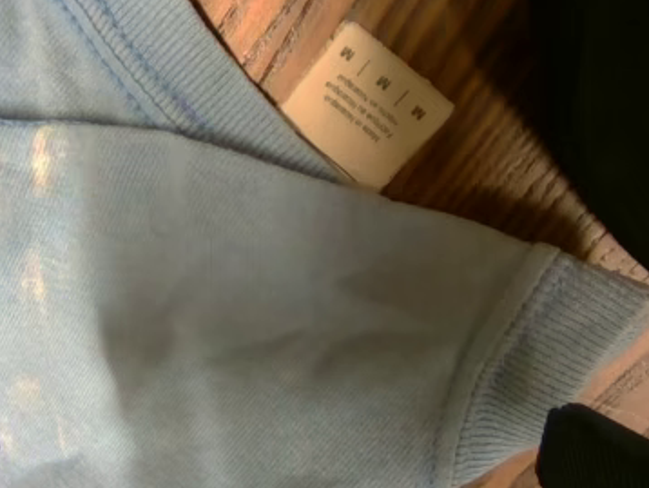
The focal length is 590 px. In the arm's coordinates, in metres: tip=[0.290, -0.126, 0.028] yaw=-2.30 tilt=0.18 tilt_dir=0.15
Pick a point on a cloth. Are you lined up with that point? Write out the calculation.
Cloth: at (24, 222)
Where the gripper would land: (287, 334)
Gap right in the picture ≈ -0.060 m
Gap up in the picture ≈ 0.021 m
Picture right, in the arm's axes = (cos(yaw), sin(yaw)) = (cos(-2.30), sin(-2.30)) = (-0.666, -0.746)
Picture up, in the arm's axes = (-sin(yaw), cos(yaw)) = (0.746, -0.666)
Move = gap right × picture right + gap up × picture up = -0.060 × (-0.666, -0.746) + 0.021 × (0.746, -0.666) = (0.056, 0.031) m
Target = tip + move = (0.290, -0.126) + (0.056, 0.031) = (0.346, -0.095) m
Length of the move = √(0.056² + 0.031²) = 0.064 m
Lined up (within 0.02 m)? 0.064 ≥ 0.02, so no
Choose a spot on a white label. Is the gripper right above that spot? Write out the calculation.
White label: at (367, 109)
Where the gripper would land: (287, 334)
Gap right in the picture ≈ 0.014 m
Gap up in the picture ≈ 0.047 m
Picture right, in the arm's axes = (cos(yaw), sin(yaw)) = (cos(-2.30), sin(-2.30)) = (-0.666, -0.746)
Picture up, in the arm's axes = (-sin(yaw), cos(yaw)) = (0.746, -0.666)
Move = gap right × picture right + gap up × picture up = 0.014 × (-0.666, -0.746) + 0.047 × (0.746, -0.666) = (0.026, -0.042) m
Target = tip + move = (0.290, -0.126) + (0.026, -0.042) = (0.316, -0.168) m
Length of the move = √(0.026² + (-0.042)²) = 0.049 m
Lined up (within 0.02 m)? 0.049 ≥ 0.02, so no
